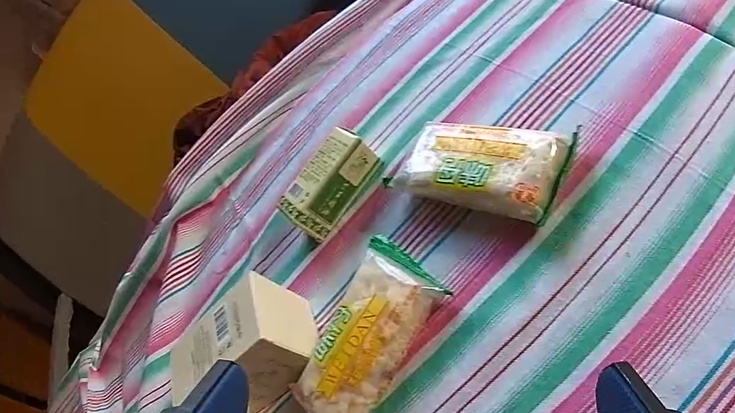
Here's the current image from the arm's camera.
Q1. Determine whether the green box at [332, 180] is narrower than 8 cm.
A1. yep

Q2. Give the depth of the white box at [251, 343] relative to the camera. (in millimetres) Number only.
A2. 197

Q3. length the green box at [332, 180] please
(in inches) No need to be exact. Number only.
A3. 3

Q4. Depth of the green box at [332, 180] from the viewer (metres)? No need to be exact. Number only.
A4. 0.26

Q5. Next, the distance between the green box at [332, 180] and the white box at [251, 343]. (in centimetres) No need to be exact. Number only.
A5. 11

